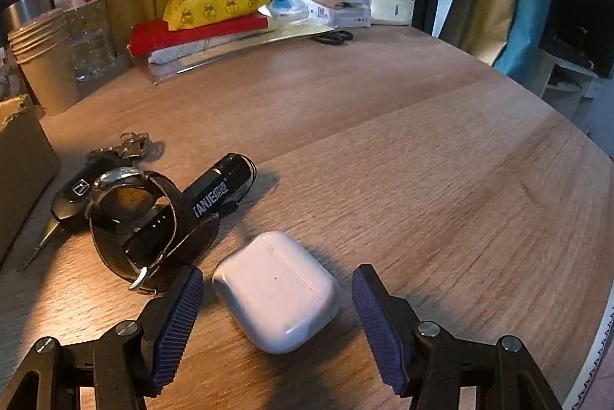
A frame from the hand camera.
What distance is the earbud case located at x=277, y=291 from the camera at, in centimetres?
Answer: ~11.7cm
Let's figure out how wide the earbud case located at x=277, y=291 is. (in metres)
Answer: ~0.043m
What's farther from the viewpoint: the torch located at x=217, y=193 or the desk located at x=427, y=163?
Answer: The desk
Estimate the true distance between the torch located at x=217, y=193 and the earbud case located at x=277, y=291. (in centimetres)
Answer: ~6.7cm
